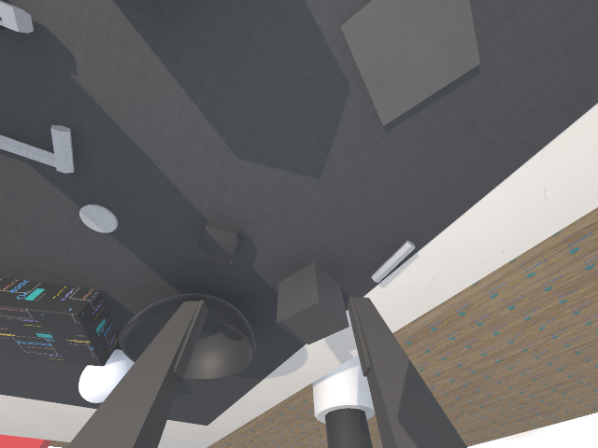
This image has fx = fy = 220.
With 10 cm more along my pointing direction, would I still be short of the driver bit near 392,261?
no
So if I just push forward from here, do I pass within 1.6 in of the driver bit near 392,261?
no
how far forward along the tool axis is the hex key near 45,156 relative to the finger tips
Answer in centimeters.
Roughly 5.7 cm ahead of the tips.
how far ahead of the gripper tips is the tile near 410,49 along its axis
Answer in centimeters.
The tile near 410,49: 6.2 cm.
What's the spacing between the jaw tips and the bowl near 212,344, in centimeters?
I'd put it at 16.1 cm.
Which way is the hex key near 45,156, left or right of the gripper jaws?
Pretty sure it's left.
